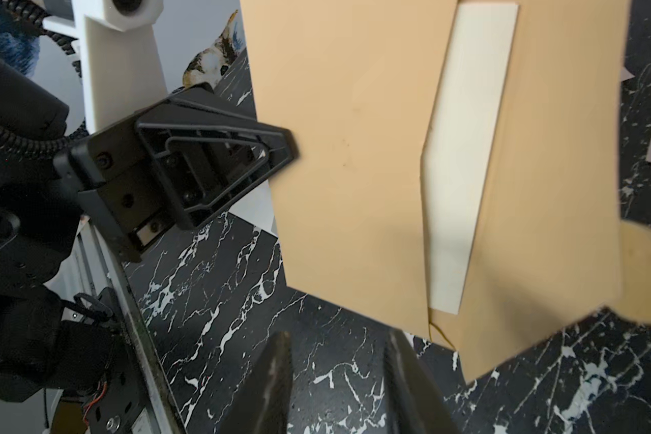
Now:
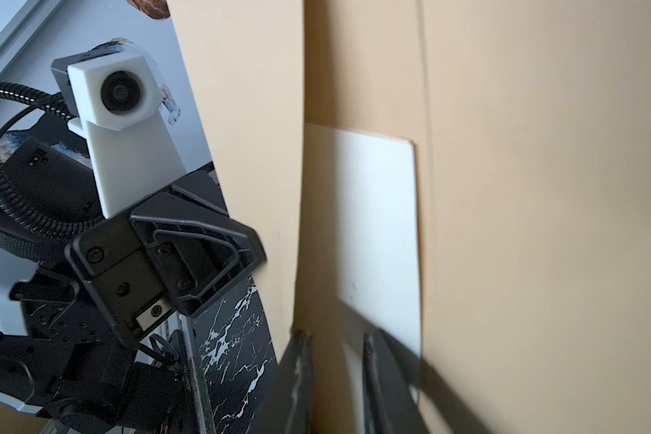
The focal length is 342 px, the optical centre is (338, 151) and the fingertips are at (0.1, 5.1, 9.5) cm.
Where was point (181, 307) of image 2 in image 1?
[185, 220]
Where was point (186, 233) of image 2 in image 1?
[207, 139]
